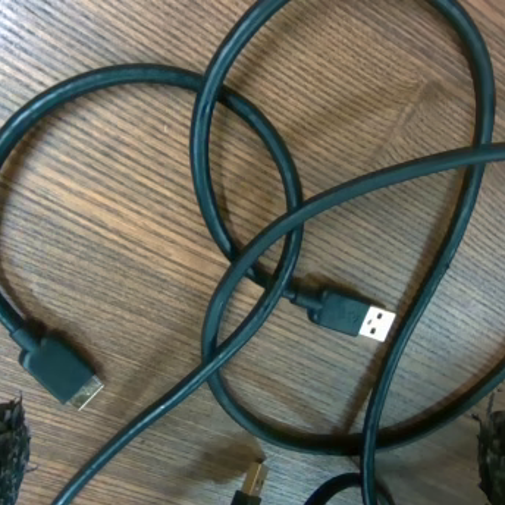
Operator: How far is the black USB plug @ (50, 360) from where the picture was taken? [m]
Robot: 0.154 meters
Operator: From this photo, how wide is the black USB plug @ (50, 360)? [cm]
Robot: 1.5 centimeters
